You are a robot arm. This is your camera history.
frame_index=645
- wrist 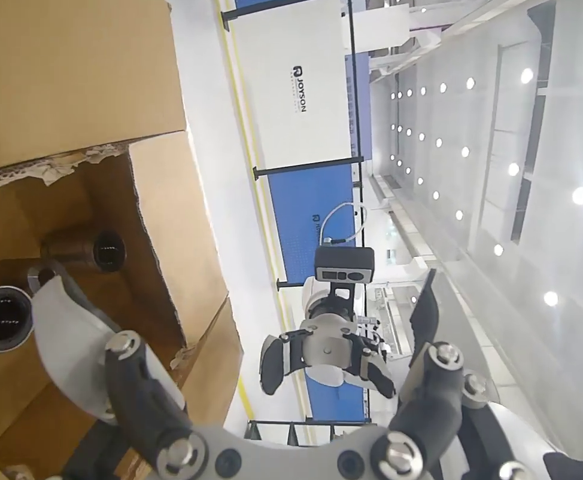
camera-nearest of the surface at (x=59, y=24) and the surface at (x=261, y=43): the surface at (x=59, y=24)
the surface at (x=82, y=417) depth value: 25.1 cm
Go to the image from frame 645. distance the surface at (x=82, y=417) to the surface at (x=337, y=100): 287.4 cm
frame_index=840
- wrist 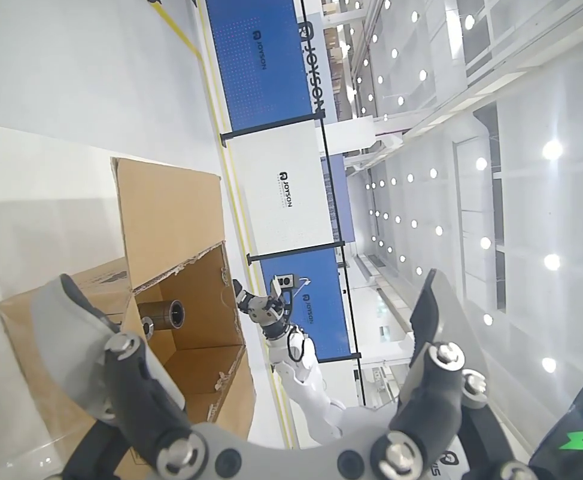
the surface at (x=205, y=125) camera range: 281.3 cm
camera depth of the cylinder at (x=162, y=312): 47.4 cm
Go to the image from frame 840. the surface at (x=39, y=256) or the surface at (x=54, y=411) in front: the surface at (x=54, y=411)
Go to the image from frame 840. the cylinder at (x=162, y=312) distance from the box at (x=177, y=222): 20.4 cm
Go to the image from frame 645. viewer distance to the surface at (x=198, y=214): 35.3 cm
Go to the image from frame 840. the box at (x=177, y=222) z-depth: 35.2 cm
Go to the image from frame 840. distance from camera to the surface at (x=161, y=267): 31.1 cm
